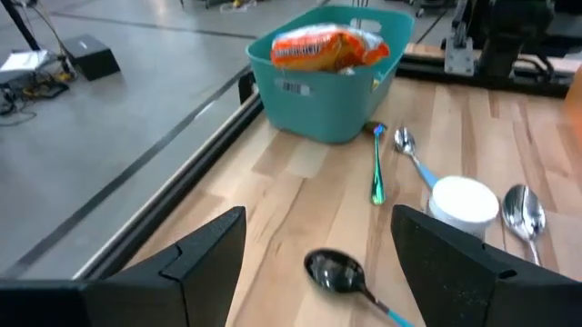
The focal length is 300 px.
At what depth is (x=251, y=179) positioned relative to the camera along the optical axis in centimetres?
39.1

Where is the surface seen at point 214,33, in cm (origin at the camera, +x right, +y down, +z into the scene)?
(-87.9, -147.4, 324.3)

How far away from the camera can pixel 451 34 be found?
0.66 m

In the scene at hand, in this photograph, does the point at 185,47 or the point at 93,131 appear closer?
the point at 93,131

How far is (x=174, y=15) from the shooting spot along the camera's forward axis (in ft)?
12.37

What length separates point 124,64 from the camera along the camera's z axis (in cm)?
277.8

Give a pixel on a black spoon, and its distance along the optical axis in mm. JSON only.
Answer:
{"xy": [338, 272], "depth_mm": 275}

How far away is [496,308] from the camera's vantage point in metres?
0.06

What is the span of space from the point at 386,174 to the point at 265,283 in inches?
8.14

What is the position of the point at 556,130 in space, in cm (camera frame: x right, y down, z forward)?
(39.5, -5.4, 44.0)

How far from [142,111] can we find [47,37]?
1.95 m

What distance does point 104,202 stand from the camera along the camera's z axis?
1.55 meters

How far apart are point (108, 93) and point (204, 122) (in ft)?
3.34

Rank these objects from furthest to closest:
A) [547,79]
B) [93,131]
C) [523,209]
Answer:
[93,131]
[547,79]
[523,209]

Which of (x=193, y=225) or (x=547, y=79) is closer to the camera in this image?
(x=193, y=225)

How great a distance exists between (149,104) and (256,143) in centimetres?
212.9

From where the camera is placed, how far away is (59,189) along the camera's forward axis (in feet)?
5.38

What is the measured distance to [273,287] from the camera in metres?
0.28
